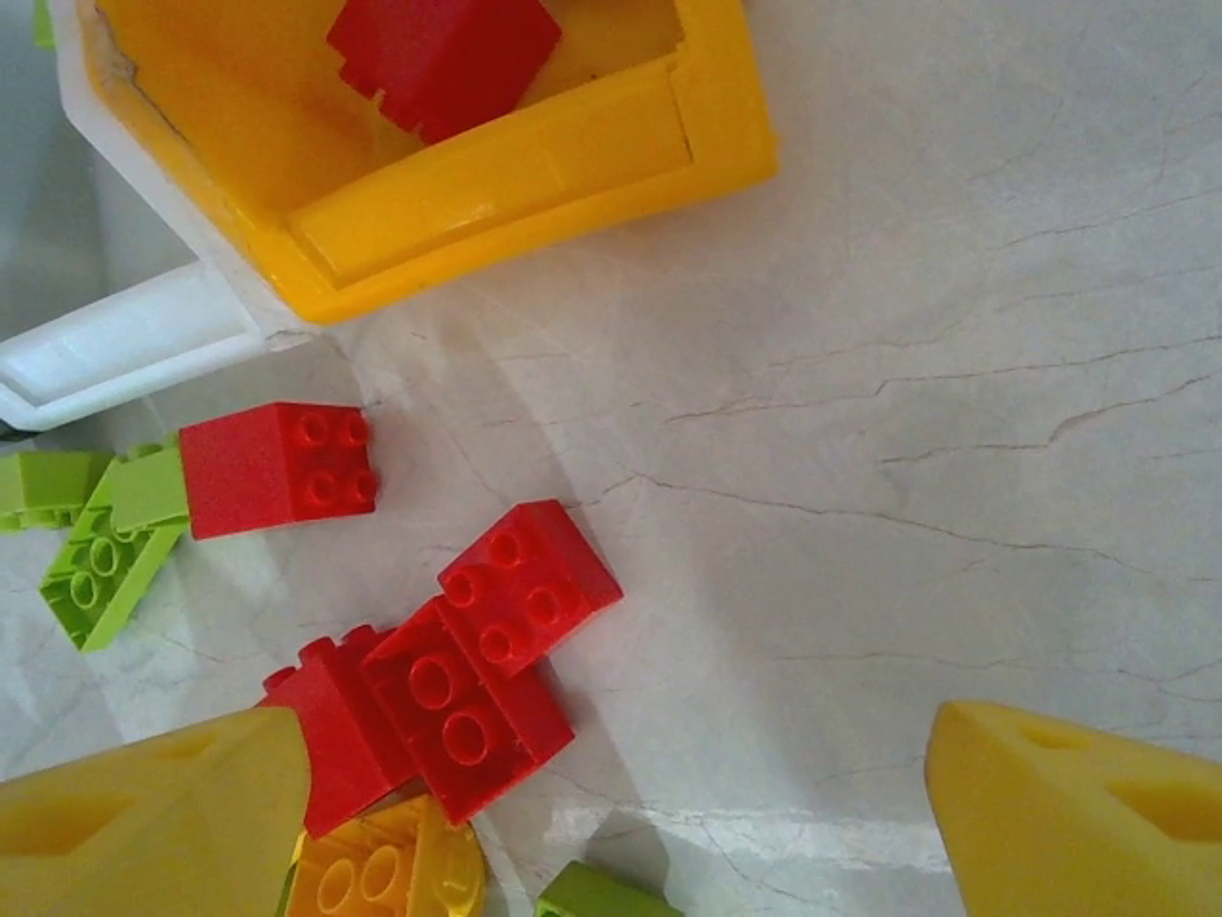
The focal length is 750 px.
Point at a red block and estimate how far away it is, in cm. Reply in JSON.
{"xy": [277, 463], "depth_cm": 19.3}
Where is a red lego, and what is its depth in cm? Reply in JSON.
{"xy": [451, 65], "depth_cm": 17.2}
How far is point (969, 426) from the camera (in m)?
0.16
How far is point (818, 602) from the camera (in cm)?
17.1
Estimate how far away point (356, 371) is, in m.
0.22
